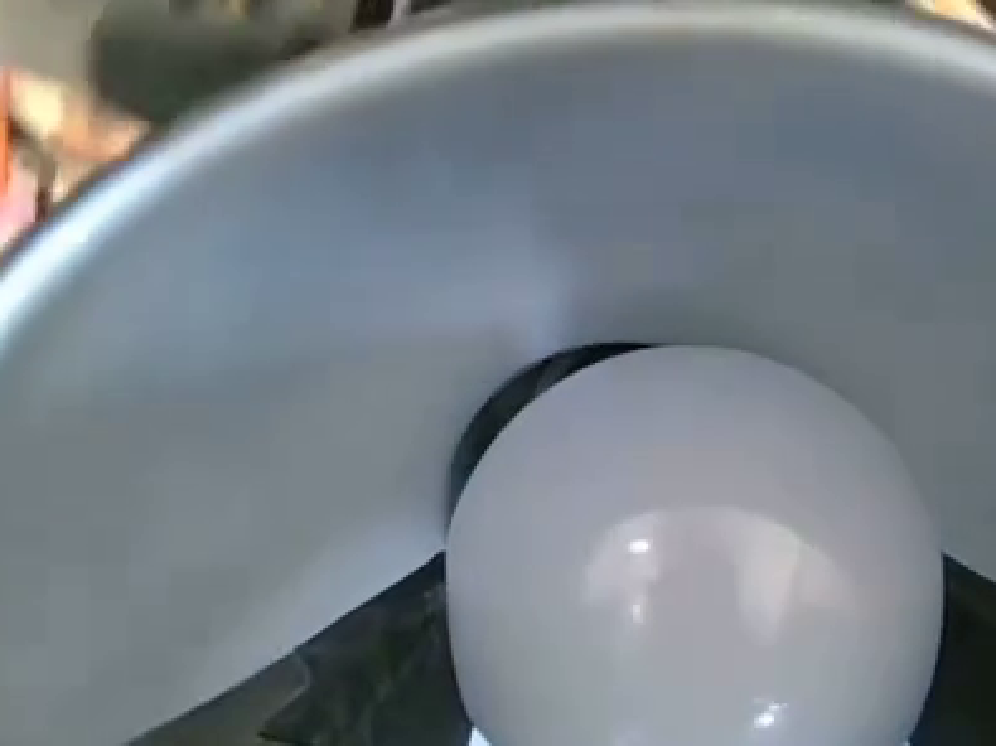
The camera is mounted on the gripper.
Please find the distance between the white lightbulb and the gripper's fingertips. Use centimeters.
3.5 centimeters.

